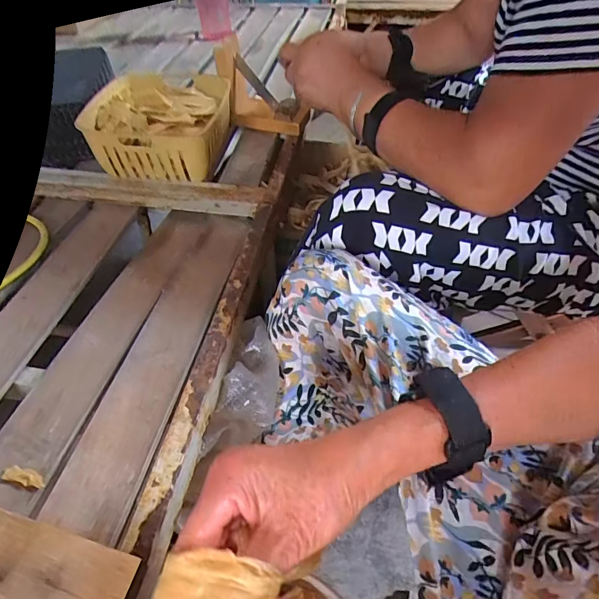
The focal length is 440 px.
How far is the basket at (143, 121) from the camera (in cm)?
63.6
